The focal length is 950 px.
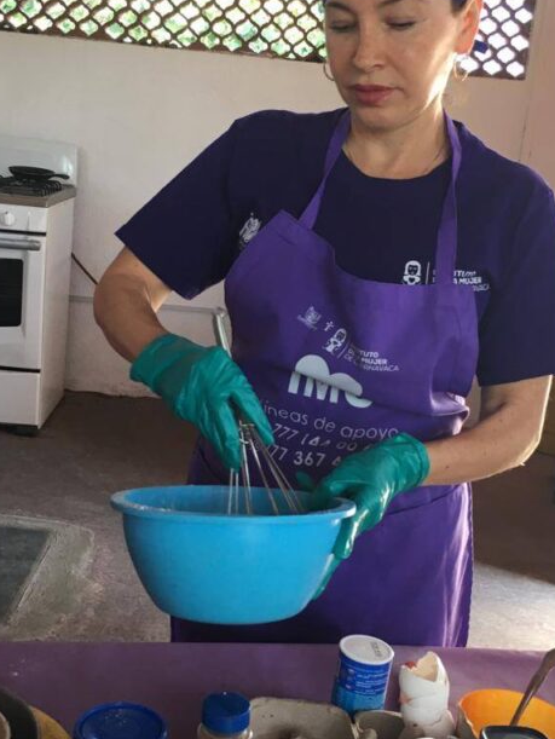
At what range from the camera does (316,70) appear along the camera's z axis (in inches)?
163

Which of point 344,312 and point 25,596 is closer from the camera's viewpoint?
point 344,312

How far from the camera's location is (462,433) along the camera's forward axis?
1.22 m

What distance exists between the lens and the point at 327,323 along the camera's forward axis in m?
1.24

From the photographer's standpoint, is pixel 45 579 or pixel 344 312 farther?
pixel 45 579

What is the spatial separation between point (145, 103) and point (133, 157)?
24 centimetres

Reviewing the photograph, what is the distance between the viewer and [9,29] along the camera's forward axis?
4.05m

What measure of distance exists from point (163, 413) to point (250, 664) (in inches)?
130

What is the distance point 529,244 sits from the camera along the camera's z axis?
4.04ft

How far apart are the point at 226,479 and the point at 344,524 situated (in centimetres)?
38

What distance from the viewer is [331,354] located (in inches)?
48.6

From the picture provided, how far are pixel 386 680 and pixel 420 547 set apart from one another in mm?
353

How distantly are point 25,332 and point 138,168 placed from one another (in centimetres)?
97

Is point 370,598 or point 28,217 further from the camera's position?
point 28,217

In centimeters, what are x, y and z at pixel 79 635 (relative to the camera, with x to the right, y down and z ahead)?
(-53, 71, 251)

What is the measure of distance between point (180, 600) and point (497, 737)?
0.32 meters

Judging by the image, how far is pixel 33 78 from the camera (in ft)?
13.5

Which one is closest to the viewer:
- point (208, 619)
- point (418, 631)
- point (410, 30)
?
point (208, 619)

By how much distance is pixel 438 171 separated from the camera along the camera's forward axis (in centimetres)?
127

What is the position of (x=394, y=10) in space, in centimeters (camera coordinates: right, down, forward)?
(14, -42, 111)

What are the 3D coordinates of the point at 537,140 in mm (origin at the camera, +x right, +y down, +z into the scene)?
(1159, -1019, 4249)

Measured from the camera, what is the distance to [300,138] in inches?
51.3

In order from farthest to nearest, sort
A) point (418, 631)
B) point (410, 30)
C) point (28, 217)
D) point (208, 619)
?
point (28, 217) > point (418, 631) > point (410, 30) > point (208, 619)
